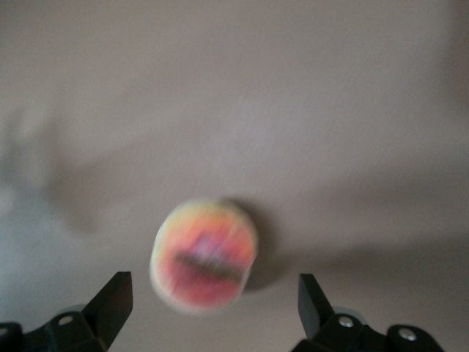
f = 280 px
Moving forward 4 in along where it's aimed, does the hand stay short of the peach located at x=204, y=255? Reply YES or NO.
NO.
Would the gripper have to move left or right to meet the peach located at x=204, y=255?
Left.
